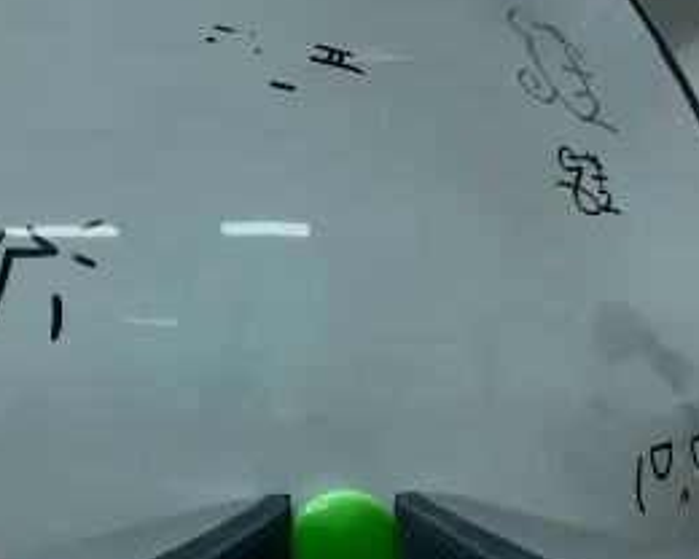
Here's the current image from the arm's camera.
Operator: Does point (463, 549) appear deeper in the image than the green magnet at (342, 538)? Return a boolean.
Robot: false
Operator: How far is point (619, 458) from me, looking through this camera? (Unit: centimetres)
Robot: It's 14.9 cm away.
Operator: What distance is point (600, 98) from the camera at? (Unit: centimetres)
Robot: Roughly 25.3 cm from the viewpoint.
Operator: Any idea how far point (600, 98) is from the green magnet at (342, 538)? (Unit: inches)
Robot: Somewhere around 12.3 in.
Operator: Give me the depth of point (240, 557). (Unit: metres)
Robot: 0.073 m, roughly.
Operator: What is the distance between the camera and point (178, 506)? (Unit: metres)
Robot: 0.092 m, roughly.
